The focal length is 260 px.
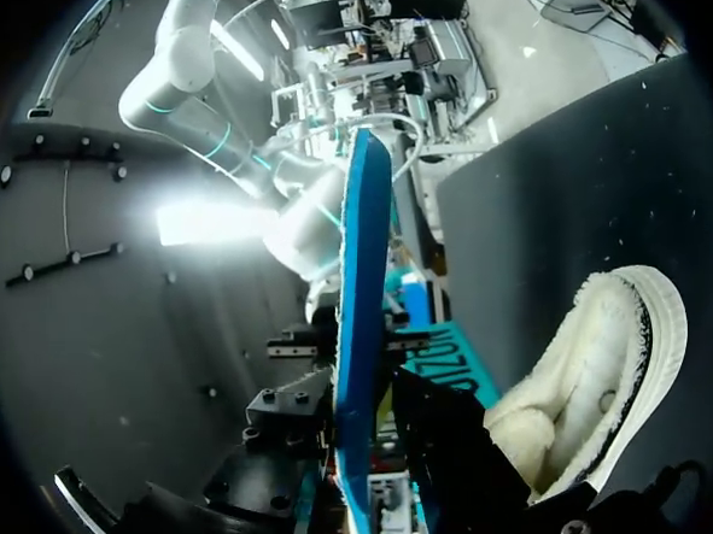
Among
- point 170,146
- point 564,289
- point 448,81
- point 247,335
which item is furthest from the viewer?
point 247,335

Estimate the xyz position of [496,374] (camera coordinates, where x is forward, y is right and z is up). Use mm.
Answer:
(347, 229, -174)

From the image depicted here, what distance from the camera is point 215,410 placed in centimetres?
243.2

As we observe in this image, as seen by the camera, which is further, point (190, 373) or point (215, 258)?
point (215, 258)

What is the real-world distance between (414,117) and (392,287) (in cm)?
201.1

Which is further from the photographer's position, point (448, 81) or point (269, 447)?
point (448, 81)

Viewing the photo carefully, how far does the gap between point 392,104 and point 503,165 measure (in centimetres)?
358.6

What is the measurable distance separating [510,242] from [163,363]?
2.874 meters

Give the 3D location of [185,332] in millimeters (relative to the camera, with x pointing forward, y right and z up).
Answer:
(2311, -1917, -693)

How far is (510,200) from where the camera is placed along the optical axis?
0.249m

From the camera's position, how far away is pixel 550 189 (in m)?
0.166

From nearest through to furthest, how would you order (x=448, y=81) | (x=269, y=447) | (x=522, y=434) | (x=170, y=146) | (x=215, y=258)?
(x=269, y=447), (x=522, y=434), (x=448, y=81), (x=170, y=146), (x=215, y=258)

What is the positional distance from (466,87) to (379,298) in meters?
2.001

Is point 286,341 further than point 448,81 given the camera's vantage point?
No

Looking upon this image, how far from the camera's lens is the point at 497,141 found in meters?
1.374

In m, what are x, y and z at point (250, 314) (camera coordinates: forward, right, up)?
(3.596, -1.615, -0.696)

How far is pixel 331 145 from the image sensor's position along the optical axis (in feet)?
6.333

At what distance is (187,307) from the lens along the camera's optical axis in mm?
2418

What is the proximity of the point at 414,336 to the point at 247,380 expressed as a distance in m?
3.769

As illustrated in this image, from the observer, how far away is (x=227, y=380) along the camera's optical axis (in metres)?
2.805

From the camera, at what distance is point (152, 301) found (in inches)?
76.11

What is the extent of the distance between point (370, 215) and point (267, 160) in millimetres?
610

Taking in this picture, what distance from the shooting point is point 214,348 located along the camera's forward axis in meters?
2.716
